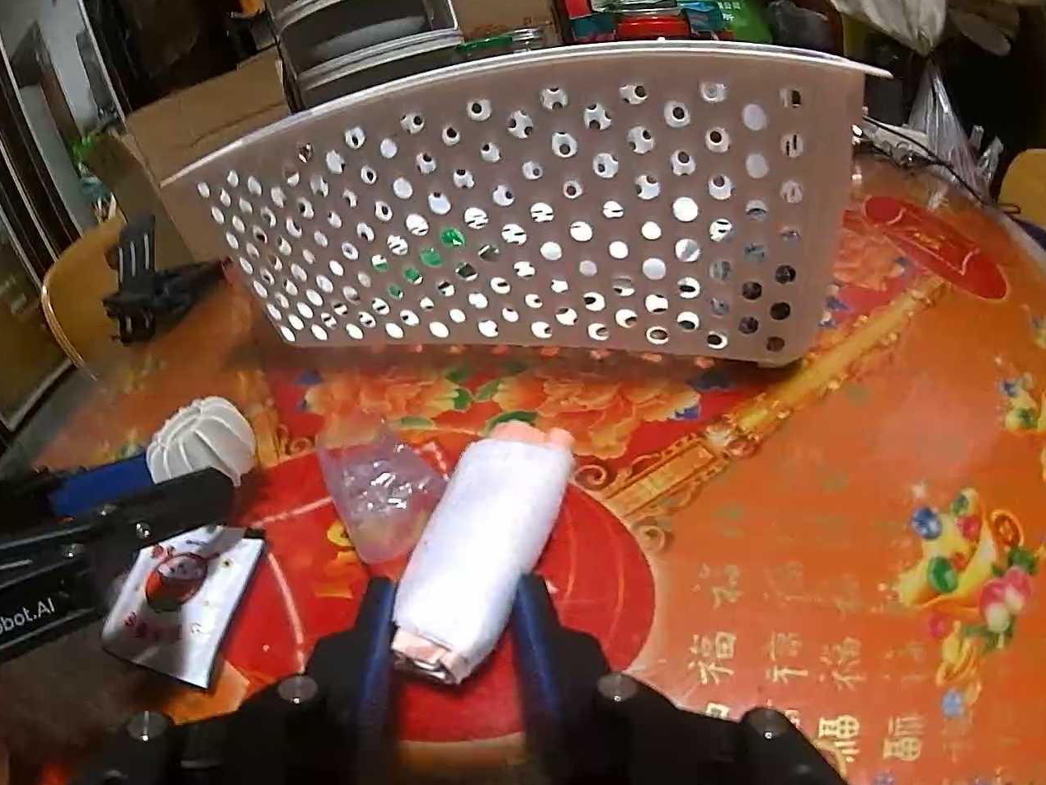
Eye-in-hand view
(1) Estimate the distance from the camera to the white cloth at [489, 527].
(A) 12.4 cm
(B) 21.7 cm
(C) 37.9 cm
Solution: A
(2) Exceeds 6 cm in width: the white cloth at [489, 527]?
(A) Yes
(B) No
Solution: B
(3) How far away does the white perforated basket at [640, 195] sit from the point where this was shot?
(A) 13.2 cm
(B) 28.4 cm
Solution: A
